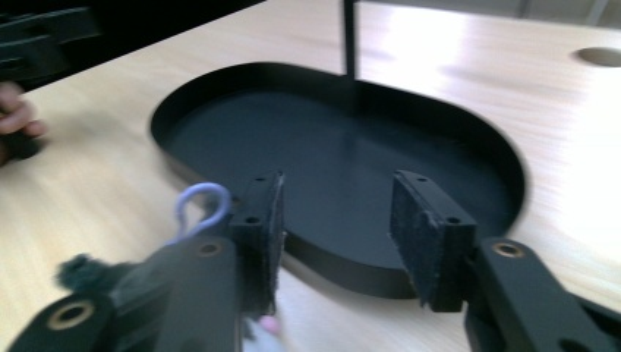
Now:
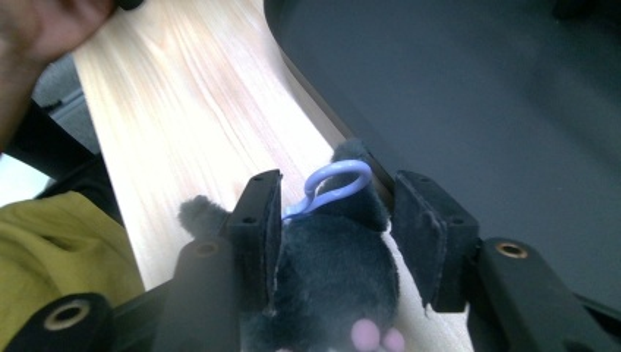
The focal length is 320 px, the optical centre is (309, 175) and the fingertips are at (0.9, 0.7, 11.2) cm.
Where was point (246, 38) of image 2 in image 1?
[137, 160]
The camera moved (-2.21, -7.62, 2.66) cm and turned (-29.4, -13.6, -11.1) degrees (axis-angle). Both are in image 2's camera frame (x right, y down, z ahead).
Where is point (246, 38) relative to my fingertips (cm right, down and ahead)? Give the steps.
Match in image 1: (137, 160)
Lens distortion: small
Corrected for the turn = (137, 160) rotated by (29.4, 13.6, 11.1) degrees = (227, -45)
Disparity in y = -45 − 38 = -83 px
Pixels from centre = -45 − 175 = -220 px
Depth = (focal length × move down − pixels from centre × move ahead) / disparity = (320 × (-7.62) − (-220) × 2.66) / (-83) = (-2438.4 − (-585.2)) / (-83) = -1853.2 / (-83) = 22.3 cm
Right of the camera = (x − centre x) × depth / focal length = (246 − 309) × 22.3 / 320 = -4.4 cm
Down from the camera = (y − centre y) × depth / focal length = (38 − 175) × 22.3 / 320 = -9.5 cm
Offset = (right, down, depth) − fingertips = (-4.4, -9.5, 22.3) − (0.9, 0.7, 11.2) = (-5.3, -10.2, 11.1) cm
If I closed now, would that point be between the fingertips? no
